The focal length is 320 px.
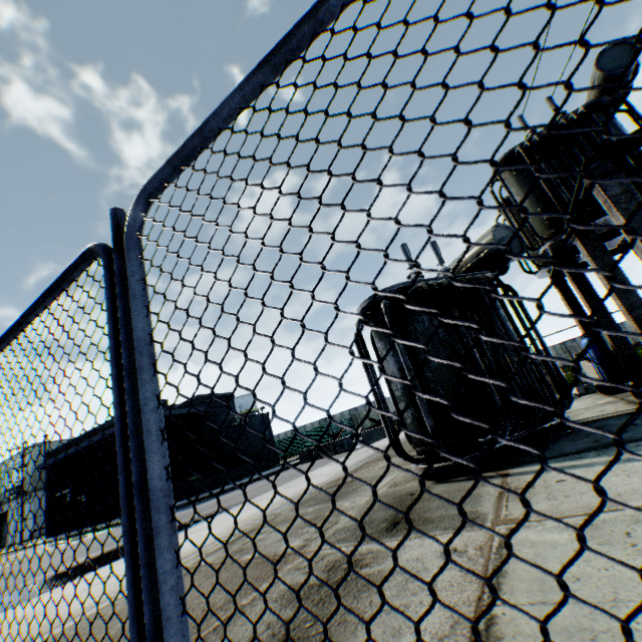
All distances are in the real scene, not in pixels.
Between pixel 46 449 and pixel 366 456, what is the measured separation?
148ft

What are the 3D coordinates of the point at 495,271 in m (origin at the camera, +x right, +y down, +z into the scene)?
(3.58, -1.02, 6.61)

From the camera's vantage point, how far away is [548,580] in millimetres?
1675

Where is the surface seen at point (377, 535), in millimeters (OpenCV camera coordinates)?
(552, 2086, 3127)

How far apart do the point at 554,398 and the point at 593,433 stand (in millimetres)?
607

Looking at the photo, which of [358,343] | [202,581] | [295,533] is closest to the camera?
[202,581]

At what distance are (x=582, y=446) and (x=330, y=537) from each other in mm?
3244

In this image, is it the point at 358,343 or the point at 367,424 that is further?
the point at 367,424

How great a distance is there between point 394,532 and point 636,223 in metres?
5.09

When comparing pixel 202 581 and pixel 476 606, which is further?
pixel 202 581

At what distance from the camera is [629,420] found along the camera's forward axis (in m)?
0.49

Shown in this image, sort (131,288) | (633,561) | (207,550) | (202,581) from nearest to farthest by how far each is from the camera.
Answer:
1. (131,288)
2. (633,561)
3. (202,581)
4. (207,550)

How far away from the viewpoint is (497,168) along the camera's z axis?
25.5 inches

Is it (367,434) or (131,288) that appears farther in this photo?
(367,434)

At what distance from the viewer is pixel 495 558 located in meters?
2.05

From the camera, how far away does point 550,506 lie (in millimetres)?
2559

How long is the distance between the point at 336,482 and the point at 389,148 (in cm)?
785

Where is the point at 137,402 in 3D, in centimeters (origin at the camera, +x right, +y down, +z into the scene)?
(-67, 30, 118)

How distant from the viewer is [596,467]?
308 cm

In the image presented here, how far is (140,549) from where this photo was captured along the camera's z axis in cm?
102

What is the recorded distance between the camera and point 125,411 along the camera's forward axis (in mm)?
1219

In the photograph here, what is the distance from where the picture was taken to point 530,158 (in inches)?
318

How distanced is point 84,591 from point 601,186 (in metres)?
9.41
